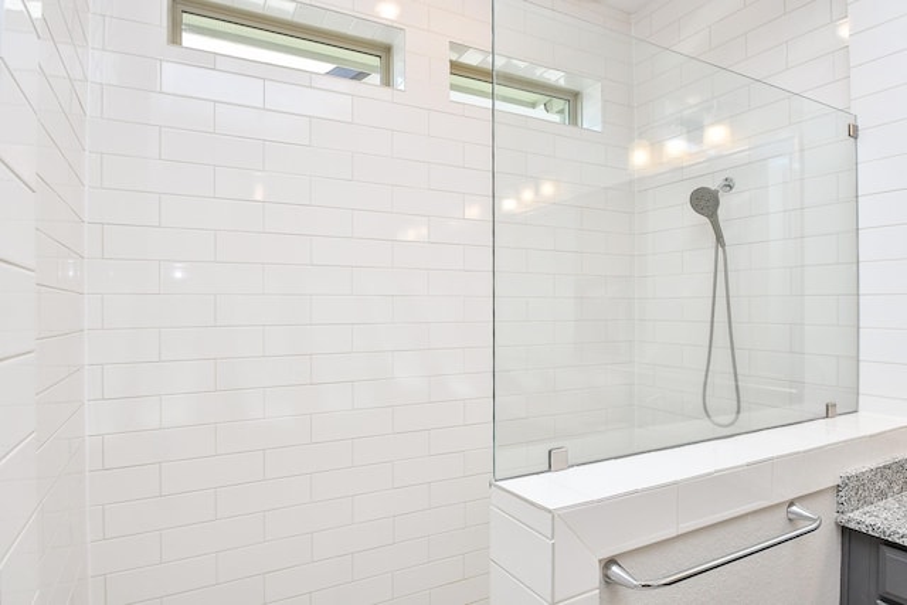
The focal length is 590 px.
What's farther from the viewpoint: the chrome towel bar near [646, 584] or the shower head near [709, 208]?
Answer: It would be the shower head.
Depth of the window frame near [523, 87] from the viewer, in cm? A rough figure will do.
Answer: Roughly 173 cm from the viewpoint.
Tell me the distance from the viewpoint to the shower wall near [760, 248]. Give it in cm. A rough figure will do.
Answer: Estimated at 209 cm.
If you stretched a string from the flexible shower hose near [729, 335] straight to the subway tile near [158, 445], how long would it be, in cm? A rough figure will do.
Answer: Close to 200 cm.
